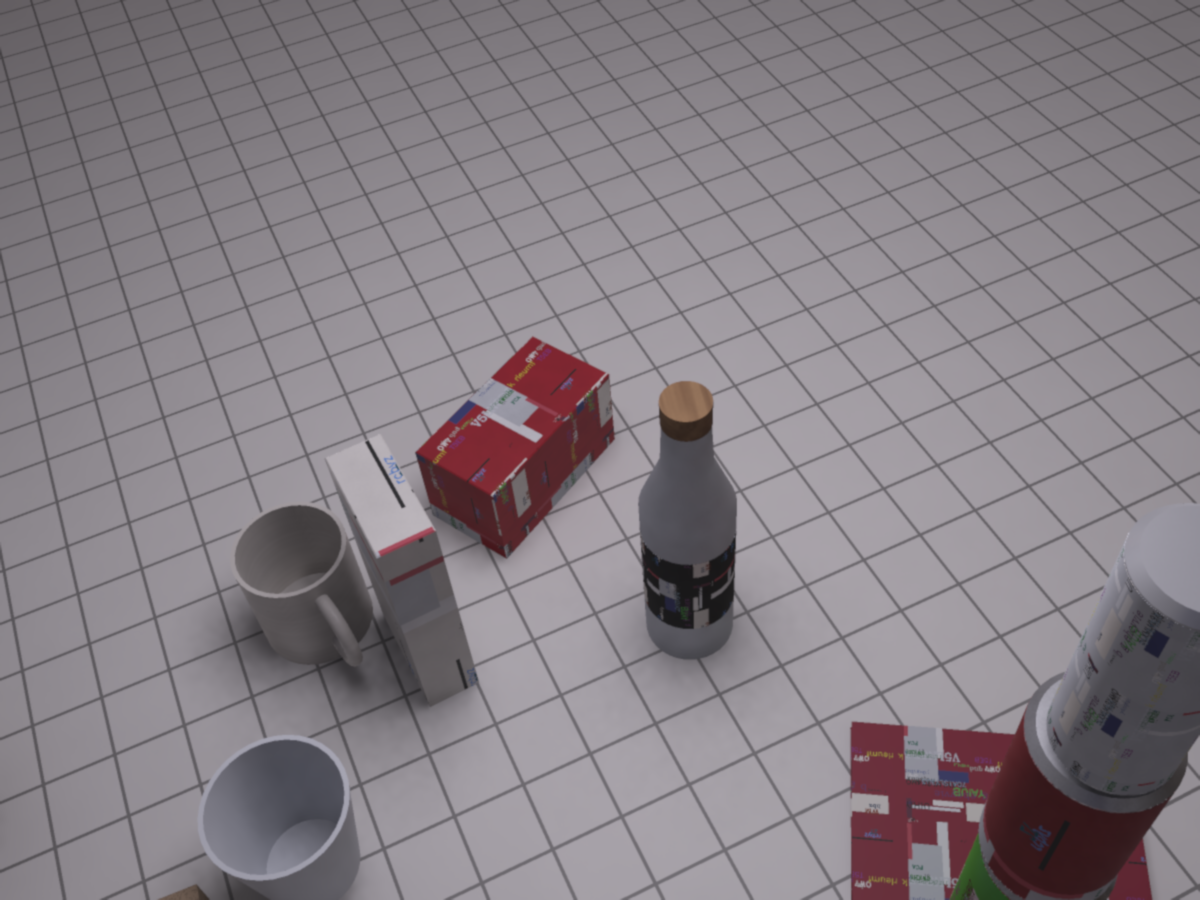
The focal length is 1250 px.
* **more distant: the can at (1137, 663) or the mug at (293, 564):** The mug
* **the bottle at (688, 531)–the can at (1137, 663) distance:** 32.8 cm
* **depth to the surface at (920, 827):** 75.2 cm
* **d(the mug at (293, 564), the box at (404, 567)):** 20.3 cm
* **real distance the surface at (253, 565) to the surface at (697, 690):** 31.3 cm
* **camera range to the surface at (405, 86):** 128.7 cm
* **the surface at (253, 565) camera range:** 85.1 cm
